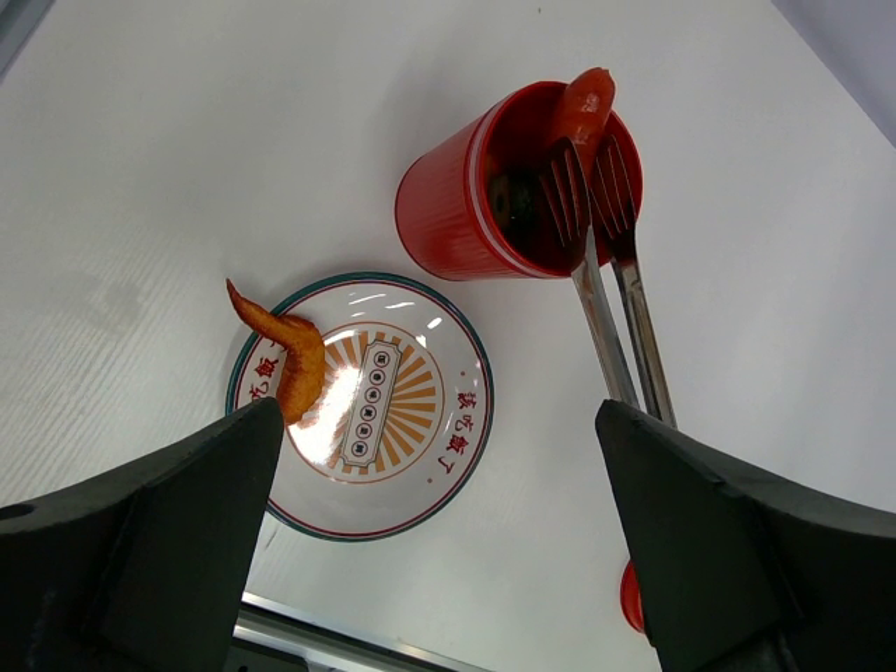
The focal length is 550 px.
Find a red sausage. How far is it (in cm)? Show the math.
Location: (585, 104)
Opposite edges: (555, 114), (603, 128)
Size in the image = √((603 - 555)² + (128 - 114)²) = 50 px
Physical size ≈ 2.7 cm
Depth = focal length · physical size / size in the image = 550 · 2.7 / 50 = 29.7 cm
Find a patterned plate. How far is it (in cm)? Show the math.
Location: (387, 447)
Opposite edges: (378, 537), (384, 274)
Size in the image = √((384 - 378)² + (537 - 274)²) = 263 px
Physical size ≈ 19.8 cm
Depth = focal length · physical size / size in the image = 550 · 19.8 / 263 = 41.4 cm
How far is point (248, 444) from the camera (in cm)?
12.3
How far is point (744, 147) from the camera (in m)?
0.547
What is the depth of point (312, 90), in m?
0.391
